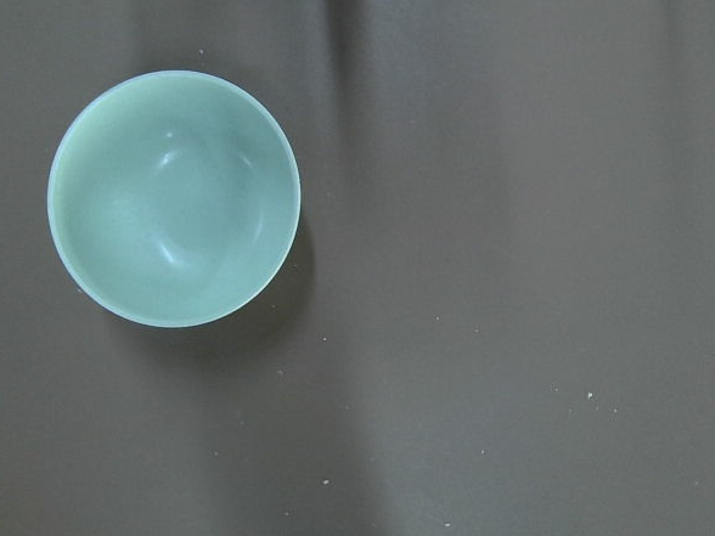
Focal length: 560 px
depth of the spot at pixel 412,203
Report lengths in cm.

roughly 34.3 centimeters

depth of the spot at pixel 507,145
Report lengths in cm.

roughly 34.1 centimeters

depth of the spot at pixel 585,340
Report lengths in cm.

roughly 33.8 centimeters

